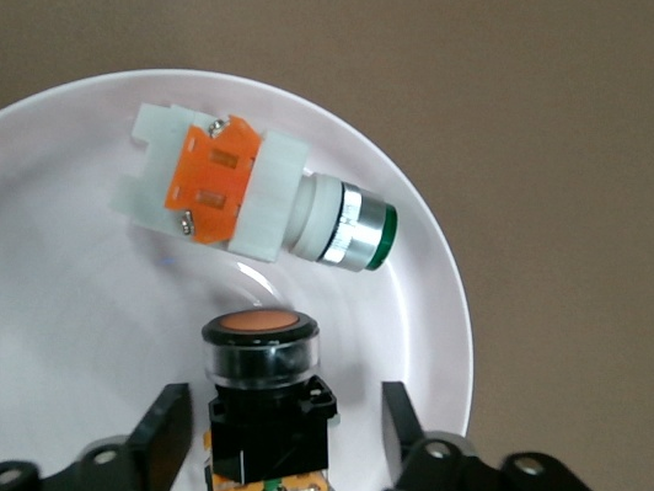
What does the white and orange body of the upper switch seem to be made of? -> Mostly plastic
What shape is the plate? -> The plate is round.
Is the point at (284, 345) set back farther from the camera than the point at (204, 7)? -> nope
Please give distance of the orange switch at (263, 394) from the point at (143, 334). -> approximately 0.046 m
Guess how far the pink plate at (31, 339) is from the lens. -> approximately 0.140 m
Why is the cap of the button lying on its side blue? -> The cap of that button is green, not blue.
